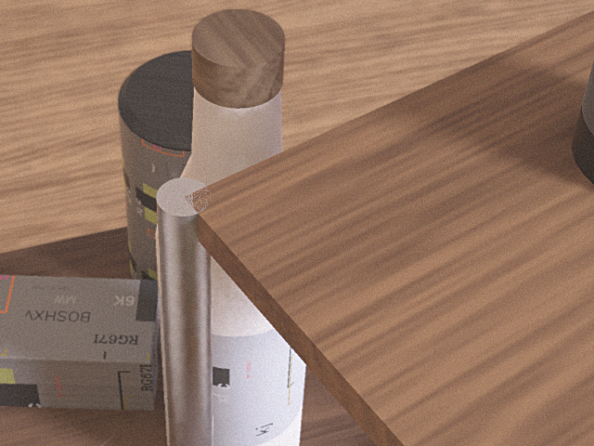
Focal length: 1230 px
The point at (193, 228) and the point at (297, 21): distance?
Options: 99.2 centimeters | 189.4 centimeters | 52.0 centimeters
Answer: 189.4 centimeters
Let me know the depth of the point at (265, 75).
Options: 243.9 centimeters | 39.0 centimeters | 71.9 centimeters | 132.4 centimeters
Answer: 39.0 centimeters
I need the actual distance from the point at (175, 81) to the point at (265, 75), not the on-screen one.
Options: 16.2 centimeters | 23.5 centimeters | 34.1 centimeters | 11.1 centimeters
Answer: 16.2 centimeters
What distance separates the point at (339, 368) from the point at (541, 433)?
Options: 5.2 centimeters | 10.9 centimeters
Answer: 5.2 centimeters
Along the viewing direction, how far away is the point at (339, 368)?
Options: 53.8 centimeters | 30.8 centimeters
Answer: 30.8 centimeters
Which is closer: the point at (57, 426), the point at (297, 21)?
Options: the point at (57, 426) | the point at (297, 21)
Answer: the point at (57, 426)
Which is the more faraway one, the point at (541, 433) or the point at (175, 81)?
Options: the point at (175, 81) | the point at (541, 433)
Answer: the point at (175, 81)
